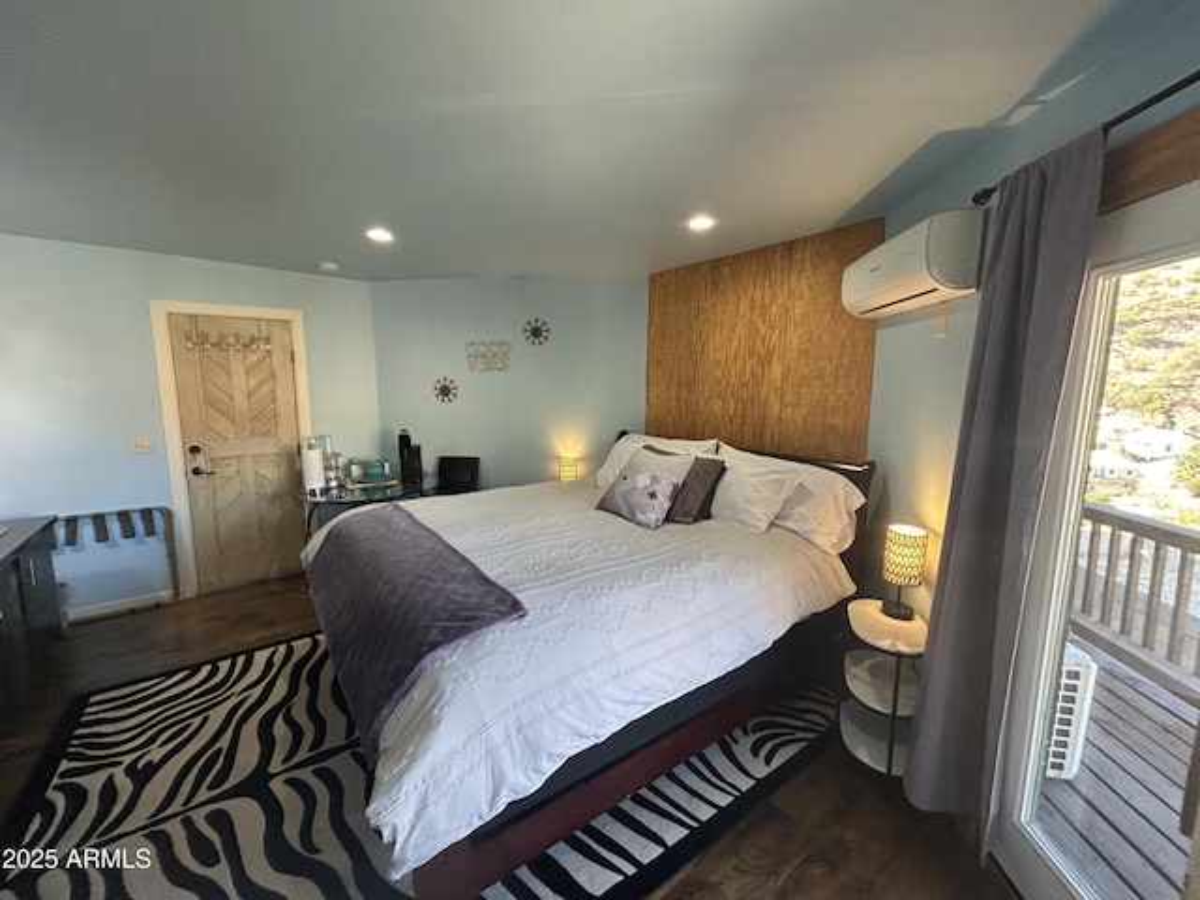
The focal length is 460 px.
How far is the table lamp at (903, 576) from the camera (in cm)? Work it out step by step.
Opposite edges: (908, 524), (896, 619)
True span ≈ 38.5 cm
Span in the image = √((908 - 896)² + (619 - 524)²) = 96 px
Depth = focal length · true span / span in the image = 460 · 38.5 / 96 = 184.5 cm
